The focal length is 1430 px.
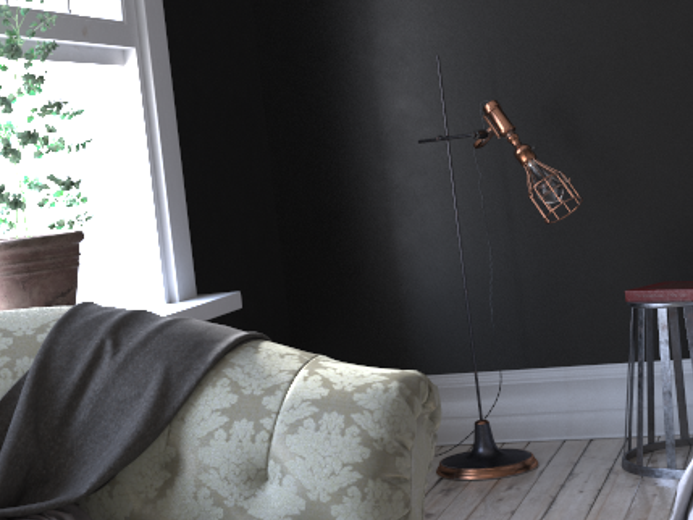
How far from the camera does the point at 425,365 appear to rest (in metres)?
6.89

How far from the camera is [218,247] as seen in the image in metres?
6.30

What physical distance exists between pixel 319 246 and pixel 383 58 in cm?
96

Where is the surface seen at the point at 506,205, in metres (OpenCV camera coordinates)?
(0.74, -0.25, 6.70)

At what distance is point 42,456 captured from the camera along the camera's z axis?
9.10 feet

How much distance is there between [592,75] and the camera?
6.52 metres

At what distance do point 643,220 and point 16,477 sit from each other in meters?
4.31

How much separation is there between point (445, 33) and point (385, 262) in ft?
3.70

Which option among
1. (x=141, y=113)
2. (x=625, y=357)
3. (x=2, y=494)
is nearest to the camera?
(x=2, y=494)

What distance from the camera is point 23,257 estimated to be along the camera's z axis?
13.9 ft

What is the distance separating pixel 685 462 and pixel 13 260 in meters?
3.06

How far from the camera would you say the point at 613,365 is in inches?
261

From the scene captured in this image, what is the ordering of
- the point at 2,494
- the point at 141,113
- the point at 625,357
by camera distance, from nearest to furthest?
the point at 2,494
the point at 141,113
the point at 625,357

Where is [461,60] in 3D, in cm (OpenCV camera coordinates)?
(54, -93, 669)

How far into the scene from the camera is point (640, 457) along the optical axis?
5.85m

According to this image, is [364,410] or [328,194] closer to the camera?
[364,410]

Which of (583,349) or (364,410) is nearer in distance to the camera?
(364,410)

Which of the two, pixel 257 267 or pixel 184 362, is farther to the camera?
pixel 257 267

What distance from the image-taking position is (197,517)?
9.08 feet

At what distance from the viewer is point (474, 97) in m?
6.69

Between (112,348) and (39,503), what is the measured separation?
0.35 metres

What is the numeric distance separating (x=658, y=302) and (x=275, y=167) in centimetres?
208

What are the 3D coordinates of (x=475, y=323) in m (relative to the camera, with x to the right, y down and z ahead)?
(0.60, 0.29, 6.80)
